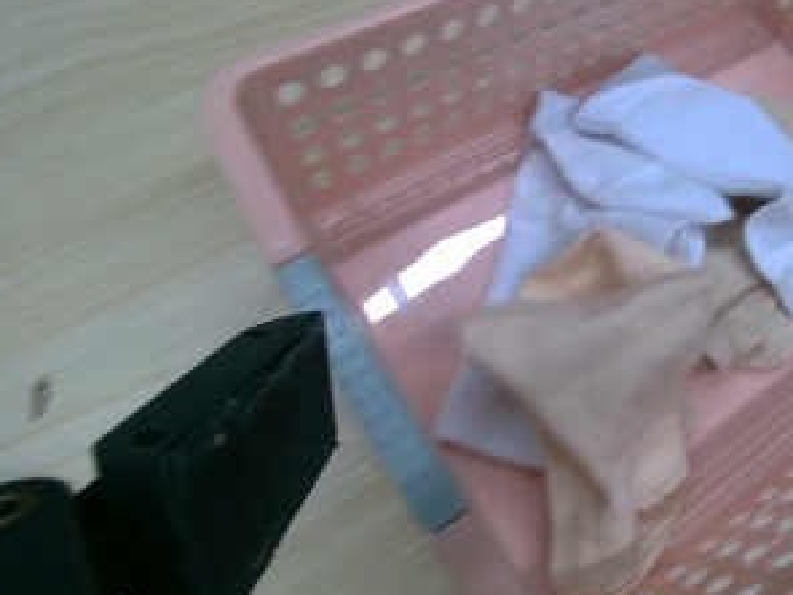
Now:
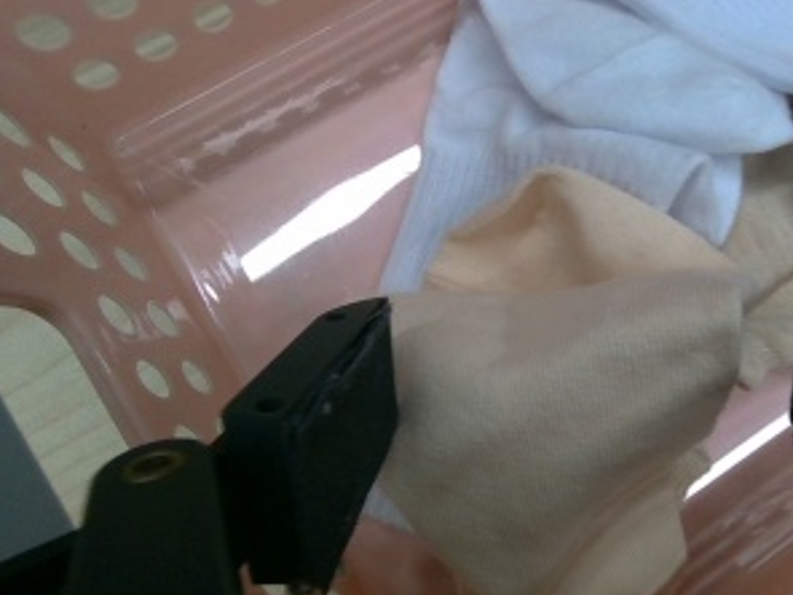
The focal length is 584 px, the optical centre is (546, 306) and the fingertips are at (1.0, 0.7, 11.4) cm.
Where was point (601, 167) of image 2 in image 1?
[625, 230]
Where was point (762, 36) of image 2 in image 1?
[708, 163]
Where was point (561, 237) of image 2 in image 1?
[601, 271]
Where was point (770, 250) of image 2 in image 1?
[723, 283]
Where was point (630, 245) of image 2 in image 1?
[646, 268]
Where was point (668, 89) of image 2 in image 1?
[659, 190]
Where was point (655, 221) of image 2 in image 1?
[659, 255]
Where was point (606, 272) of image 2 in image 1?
[631, 283]
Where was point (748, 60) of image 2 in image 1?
[702, 176]
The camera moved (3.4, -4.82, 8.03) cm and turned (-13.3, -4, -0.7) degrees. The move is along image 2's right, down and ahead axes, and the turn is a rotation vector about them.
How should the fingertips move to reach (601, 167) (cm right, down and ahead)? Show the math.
Match in image 1: (625, 230)
Lens distortion: small
Without the rotation = (625, 230) rotated by (13.3, 4, 0.7) degrees = (675, 85)
Disparity in y = 85 − 167 = -82 px
Pixels from centre = 85 − 306 = -221 px
Depth = (focal length × move down − pixels from centre × move ahead) ÷ disparity = (584 × (-4.82) − (-221) × 8.03) ÷ (-82) = (-2814.88 − (-1774.63)) ÷ (-82) = -1040.25 ÷ (-82) = 12.7 cm
Right of the camera = (x − centre x) × depth ÷ focal length = (601 − 546) × 12.7 ÷ 584 = 1.2 cm
Down from the camera = (y − centre y) × depth ÷ focal length = (167 − 306) × 12.7 ÷ 584 = -3.0 cm
From the fingertips = (right, down, depth) − fingertips = (1.2, -3.0, 12.7) − (1.0, 0.7, 11.4) = (0.2, -3.7, 1.3) cm
Would the fingertips close on that exact spot? no
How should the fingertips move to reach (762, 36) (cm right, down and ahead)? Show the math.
Match in image 1: (708, 163)
Lens distortion: small, but there's too little parallax to triangulate reliably
Depth ≈ 14.5 cm
Right of the camera = (x − centre x) × depth ÷ focal length = (762 − 546) × 14.5 ÷ 584 = 5.4 cm
Down from the camera = (y − centre y) × depth ÷ focal length = (36 − 306) × 14.5 ÷ 584 = -6.7 cm
From the fingertips = (right, down, depth) − fingertips = (5.4, -6.7, 14.5) − (1.0, 0.7, 11.4) = (4.4, -7.4, 3.1) cm
Would the fingertips close on that exact spot? no
